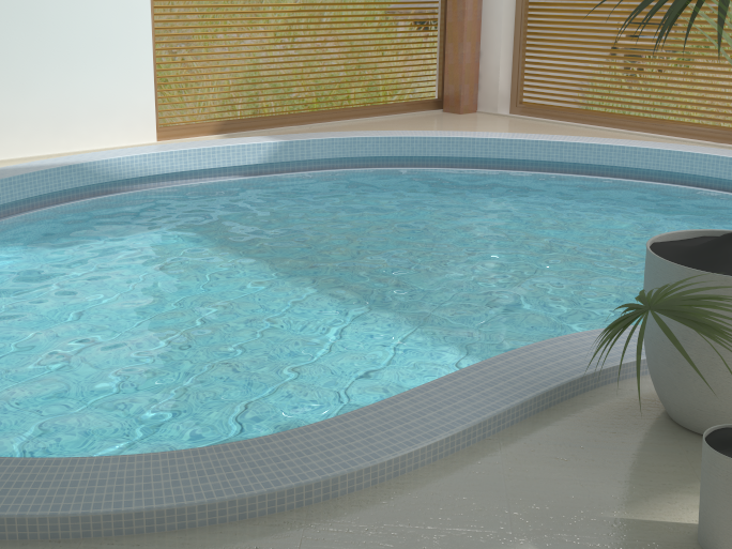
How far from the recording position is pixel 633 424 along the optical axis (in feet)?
11.7

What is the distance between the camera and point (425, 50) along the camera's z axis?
1645cm

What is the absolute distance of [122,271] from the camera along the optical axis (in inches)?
241

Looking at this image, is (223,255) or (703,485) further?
(223,255)

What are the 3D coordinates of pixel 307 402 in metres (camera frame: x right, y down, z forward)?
(-0.26, 0.58, 4.28)

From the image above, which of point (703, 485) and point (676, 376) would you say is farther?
point (676, 376)

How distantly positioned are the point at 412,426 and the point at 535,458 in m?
0.43

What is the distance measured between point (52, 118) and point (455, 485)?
6.60m

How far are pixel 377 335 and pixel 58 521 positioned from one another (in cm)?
258

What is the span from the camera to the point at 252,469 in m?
3.01

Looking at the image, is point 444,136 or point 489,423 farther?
point 444,136

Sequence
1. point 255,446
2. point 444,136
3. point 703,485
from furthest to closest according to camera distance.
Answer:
1. point 444,136
2. point 255,446
3. point 703,485

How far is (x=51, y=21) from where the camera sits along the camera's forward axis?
8.29 metres

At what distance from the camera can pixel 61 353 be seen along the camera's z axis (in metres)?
4.77

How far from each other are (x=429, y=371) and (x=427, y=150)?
5.17 meters

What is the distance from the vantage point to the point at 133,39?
8852mm

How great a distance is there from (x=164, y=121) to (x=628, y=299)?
1254cm

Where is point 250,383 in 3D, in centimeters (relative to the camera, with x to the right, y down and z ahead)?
(-54, 51, 446)

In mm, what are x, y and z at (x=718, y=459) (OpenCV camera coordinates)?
(968, 508, 2668)

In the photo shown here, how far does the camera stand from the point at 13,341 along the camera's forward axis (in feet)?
16.1

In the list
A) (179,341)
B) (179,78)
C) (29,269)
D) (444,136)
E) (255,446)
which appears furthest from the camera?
(179,78)

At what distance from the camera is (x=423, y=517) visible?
9.57 feet

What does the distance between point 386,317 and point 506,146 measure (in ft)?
14.8
